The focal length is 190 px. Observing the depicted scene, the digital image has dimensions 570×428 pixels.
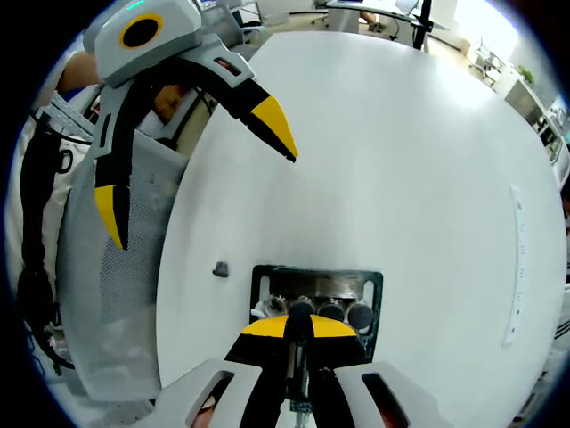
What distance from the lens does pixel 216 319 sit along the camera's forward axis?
0.193m

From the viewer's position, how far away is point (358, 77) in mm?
247

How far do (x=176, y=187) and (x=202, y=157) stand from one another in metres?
0.064

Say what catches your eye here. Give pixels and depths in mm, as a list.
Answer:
- dark rubber stopper [298,311]: 123 mm

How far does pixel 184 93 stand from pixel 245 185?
5.392 ft

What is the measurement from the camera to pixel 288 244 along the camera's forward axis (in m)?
0.201

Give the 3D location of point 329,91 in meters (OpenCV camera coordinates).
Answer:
(0.057, -0.217, 0.244)

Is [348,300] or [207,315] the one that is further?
[207,315]

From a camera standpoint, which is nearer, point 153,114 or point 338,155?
point 338,155

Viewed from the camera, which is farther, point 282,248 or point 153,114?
point 153,114

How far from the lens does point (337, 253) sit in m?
0.192

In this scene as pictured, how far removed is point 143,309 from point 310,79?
486mm

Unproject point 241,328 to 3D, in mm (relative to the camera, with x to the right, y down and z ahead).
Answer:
(-59, 116, 187)

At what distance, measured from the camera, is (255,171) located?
0.225 m

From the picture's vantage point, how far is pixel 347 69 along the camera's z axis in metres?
0.255

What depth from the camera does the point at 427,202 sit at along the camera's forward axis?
189 millimetres

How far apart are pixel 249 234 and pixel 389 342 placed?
0.203 metres

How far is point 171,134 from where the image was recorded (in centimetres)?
108.1
